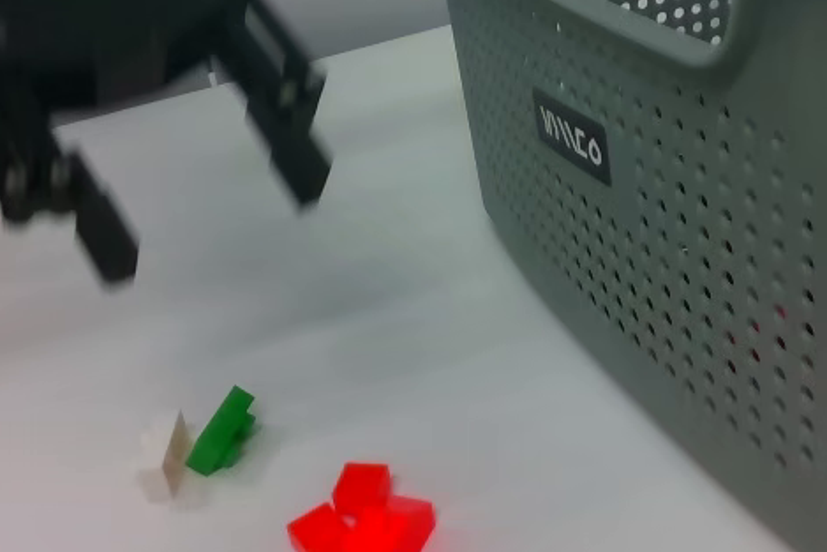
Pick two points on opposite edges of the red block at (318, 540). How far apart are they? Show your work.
Actual size ≈ 1.7 cm
Opposite edges: (299, 551), (345, 525)
Size in pixels = √((345 − 299)² + (551 − 525)²) = 53 px
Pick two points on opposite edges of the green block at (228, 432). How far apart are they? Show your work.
Actual size ≈ 3.4 cm
Opposite edges: (201, 473), (252, 397)
Size in pixels = √((252 − 201)² + (473 − 397)²) = 92 px
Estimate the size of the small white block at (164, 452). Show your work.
Actual size ≈ 3.3 cm
Opposite edges: (158, 502), (170, 416)
Size in pixels = √((170 − 158)² + (502 − 416)²) = 87 px
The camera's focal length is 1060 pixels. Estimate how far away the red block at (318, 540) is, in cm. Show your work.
Depth = focal length × actual size / size in pixels = 1060 × 1.7 / 53 = 34.0 cm
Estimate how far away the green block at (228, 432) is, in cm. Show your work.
Depth = focal length × actual size / size in pixels = 1060 × 3.4 / 92 = 39.2 cm
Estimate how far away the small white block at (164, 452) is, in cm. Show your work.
Depth = focal length × actual size / size in pixels = 1060 × 3.3 / 87 = 40.2 cm
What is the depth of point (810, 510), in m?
0.305
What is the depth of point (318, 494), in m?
0.384
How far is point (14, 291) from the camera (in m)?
0.549
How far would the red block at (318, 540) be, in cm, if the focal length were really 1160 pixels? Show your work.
Depth = focal length × actual size / size in pixels = 1160 × 1.7 / 53 = 37.2 cm
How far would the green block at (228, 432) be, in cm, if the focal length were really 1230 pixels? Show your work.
Depth = focal length × actual size / size in pixels = 1230 × 3.4 / 92 = 45.5 cm
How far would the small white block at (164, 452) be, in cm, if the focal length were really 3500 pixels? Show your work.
Depth = focal length × actual size / size in pixels = 3500 × 3.3 / 87 = 132.8 cm
